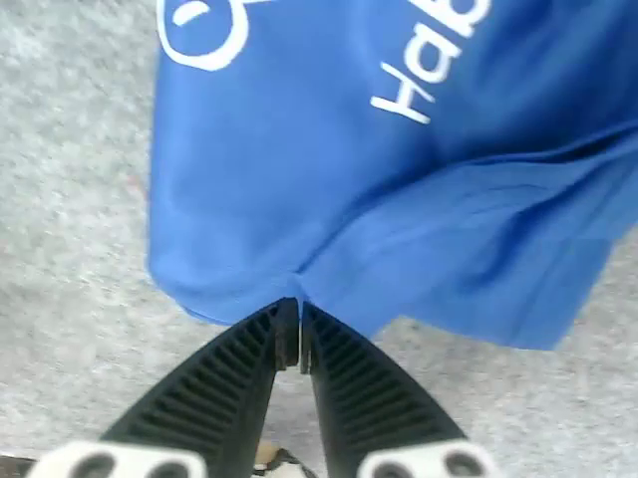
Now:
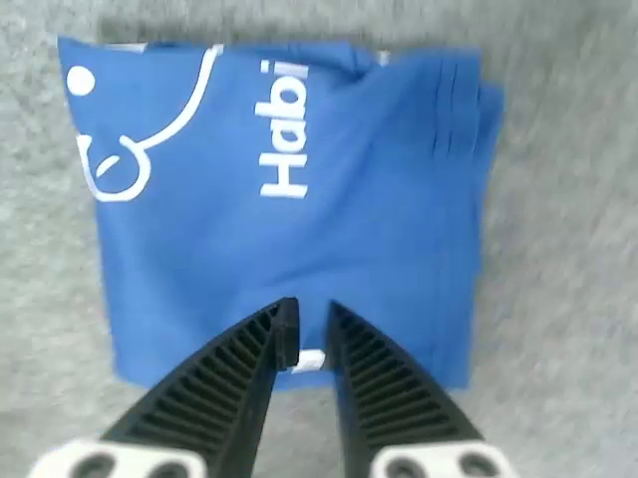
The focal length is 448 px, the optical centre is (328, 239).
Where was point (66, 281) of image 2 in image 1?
[109, 152]
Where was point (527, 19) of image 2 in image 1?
out of view
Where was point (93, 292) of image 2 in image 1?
[141, 172]
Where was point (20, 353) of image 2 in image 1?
[43, 225]
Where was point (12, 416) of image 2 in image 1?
[27, 292]
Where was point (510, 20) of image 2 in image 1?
out of view
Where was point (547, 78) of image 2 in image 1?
out of view
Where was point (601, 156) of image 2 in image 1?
out of view
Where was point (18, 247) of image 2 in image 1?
[52, 97]
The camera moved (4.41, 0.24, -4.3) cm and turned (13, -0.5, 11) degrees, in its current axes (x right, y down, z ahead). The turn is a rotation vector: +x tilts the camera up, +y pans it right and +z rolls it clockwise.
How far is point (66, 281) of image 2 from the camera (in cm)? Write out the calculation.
Match in image 1: (109, 152)
Lens distortion: small
Without the rotation = (109, 152) rotated by (-13, 0.5, -11) degrees = (113, 297)
Parallax in x = 113 − 66 = 47 px
Pixels from centre = 113 − 328 = -215 px
Depth = (focal length × move right − pixels from centre × move ahead) / parallax = (448 × 4.41 − (-215) × (-4.3)) / 47 = (1975.68 − 924.5) / 47 = 1051.18 / 47 = 22.4 cm
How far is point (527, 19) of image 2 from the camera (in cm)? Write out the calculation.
Match in image 1: out of view, so can't triangulate
Depth by eye ≈ 19.3 cm
